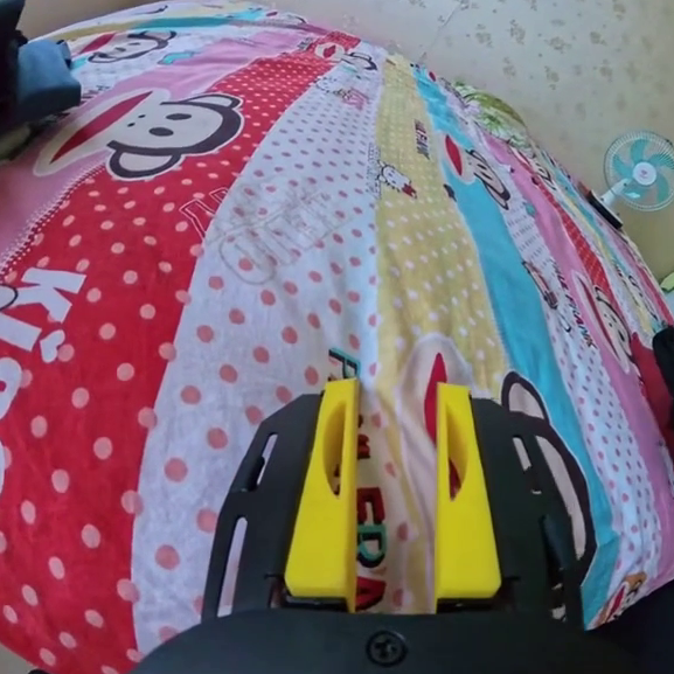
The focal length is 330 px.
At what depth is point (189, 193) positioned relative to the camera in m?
0.21

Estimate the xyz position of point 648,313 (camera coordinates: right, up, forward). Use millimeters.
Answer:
(817, 102, 623)

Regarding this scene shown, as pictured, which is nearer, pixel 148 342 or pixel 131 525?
pixel 131 525

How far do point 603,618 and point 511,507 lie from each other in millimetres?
304

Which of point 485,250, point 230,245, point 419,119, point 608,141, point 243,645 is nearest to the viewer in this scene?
point 243,645

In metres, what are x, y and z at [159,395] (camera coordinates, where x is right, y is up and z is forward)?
(-0.075, -0.022, 0.129)

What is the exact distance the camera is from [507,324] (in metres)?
0.28

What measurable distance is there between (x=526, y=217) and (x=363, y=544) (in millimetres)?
611

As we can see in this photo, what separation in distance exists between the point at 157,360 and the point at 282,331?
64 millimetres

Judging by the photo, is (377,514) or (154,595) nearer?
(154,595)

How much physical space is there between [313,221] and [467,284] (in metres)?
0.15

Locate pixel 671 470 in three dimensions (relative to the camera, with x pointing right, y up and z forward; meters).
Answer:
(0.447, -0.164, 0.264)

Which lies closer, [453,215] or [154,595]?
[154,595]

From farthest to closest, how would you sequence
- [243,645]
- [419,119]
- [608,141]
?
[608,141], [419,119], [243,645]

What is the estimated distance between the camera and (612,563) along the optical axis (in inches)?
6.47

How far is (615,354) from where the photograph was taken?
37.0 centimetres

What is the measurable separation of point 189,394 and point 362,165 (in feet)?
0.98

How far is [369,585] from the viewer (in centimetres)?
11.8

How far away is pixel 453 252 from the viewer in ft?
1.00

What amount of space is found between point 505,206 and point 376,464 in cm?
52.8

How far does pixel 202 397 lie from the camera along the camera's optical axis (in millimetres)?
135

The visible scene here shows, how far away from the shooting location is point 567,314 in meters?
0.38

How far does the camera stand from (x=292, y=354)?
0.17 m
